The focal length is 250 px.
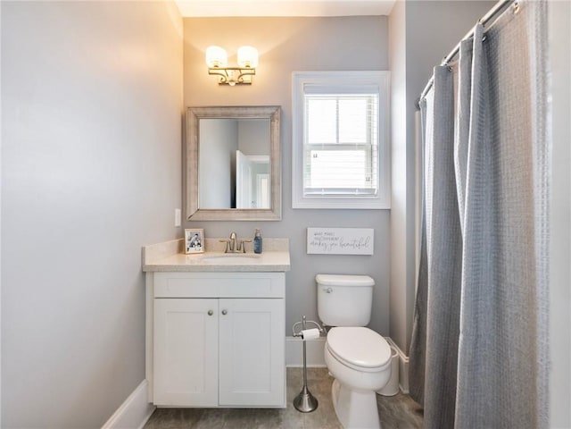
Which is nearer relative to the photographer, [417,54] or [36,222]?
[36,222]

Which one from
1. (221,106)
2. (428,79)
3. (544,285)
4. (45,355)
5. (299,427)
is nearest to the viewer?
(544,285)

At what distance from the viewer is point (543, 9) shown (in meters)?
0.68

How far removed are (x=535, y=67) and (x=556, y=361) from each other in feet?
2.45

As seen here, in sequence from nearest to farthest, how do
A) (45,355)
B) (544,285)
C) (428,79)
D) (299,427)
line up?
(544,285), (45,355), (299,427), (428,79)

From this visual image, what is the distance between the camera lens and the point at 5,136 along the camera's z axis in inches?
27.8

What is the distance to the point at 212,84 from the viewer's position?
1.95 m

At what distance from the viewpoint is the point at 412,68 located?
64.8 inches

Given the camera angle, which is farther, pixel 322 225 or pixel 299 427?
pixel 322 225

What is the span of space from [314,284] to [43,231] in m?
1.57

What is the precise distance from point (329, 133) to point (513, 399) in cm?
173

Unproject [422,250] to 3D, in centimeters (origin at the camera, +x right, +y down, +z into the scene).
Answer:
(80, 21, 146)

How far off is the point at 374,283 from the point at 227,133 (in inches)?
61.7

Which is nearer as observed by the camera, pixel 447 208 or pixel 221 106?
pixel 447 208

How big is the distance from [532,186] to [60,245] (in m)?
1.54

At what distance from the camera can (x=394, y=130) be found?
1.84m

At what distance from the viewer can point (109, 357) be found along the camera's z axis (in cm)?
112

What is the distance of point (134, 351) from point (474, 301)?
155 cm

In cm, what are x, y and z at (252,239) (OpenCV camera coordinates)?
(-25, 19, 193)

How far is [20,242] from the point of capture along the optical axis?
2.46 ft

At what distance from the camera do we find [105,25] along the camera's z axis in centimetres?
109

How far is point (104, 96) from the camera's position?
1.09 m

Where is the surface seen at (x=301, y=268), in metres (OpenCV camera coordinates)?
(0.12, 0.41, 1.92)
